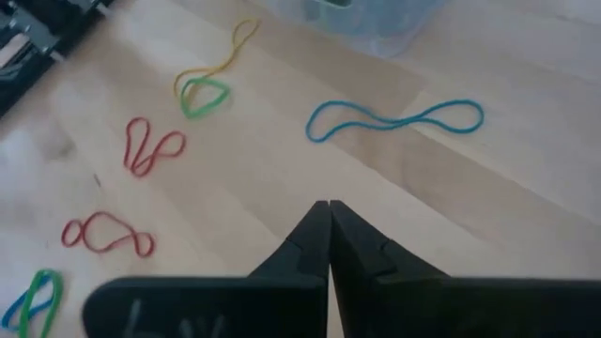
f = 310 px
Pixel [565, 222] sits 19.4 cm from the camera.
The photo places pixel [472, 23] at a depth of 27.1 cm.
Pixel [454, 118] sits 24.4 cm from the camera.
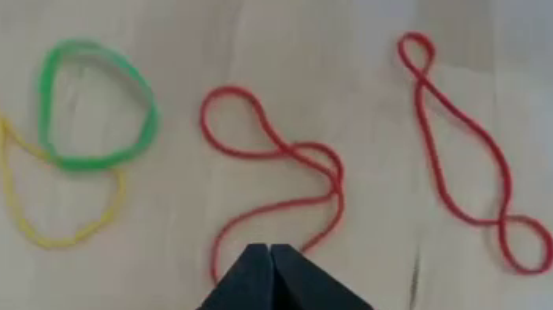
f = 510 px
Pixel [514, 219] sits 26.0 cm from the camera.
The photo places pixel [487, 246] at a depth of 25.0 cm.
Pixel [298, 63] sits 25.9 cm from the camera.
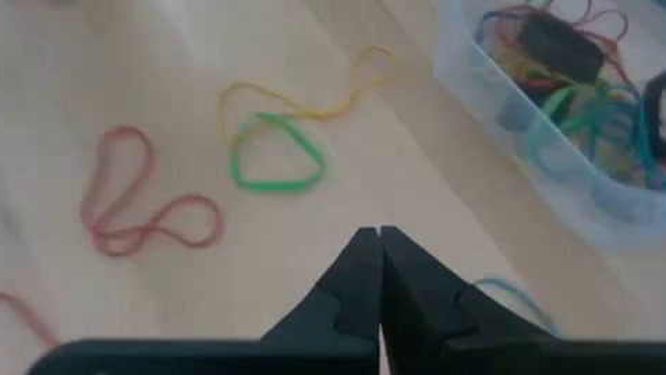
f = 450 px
The bin at [578, 198] sits 28.8 cm from the camera.
The photo places pixel [643, 247] at a depth of 27.8 cm.
Pixel [585, 233] sits 27.9 cm from the camera.
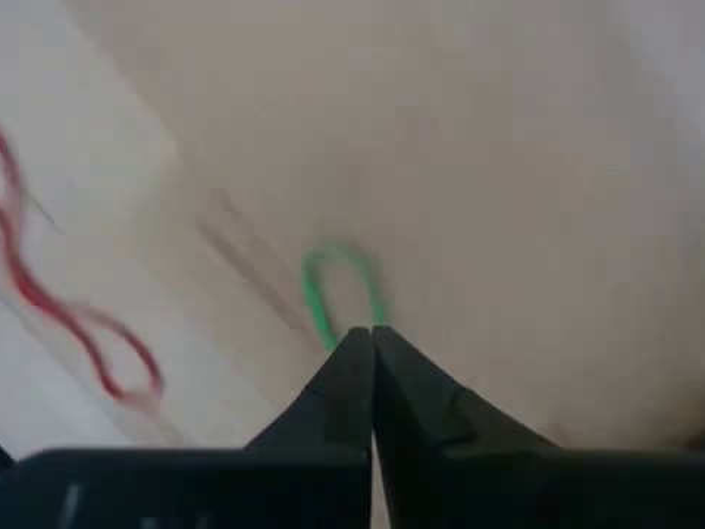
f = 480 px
Pixel [701, 224] sits 17.1 cm from the camera.
The photo places pixel [35, 329] at a depth of 21.1 cm.
Pixel [110, 293] sits 20.2 cm from the camera.
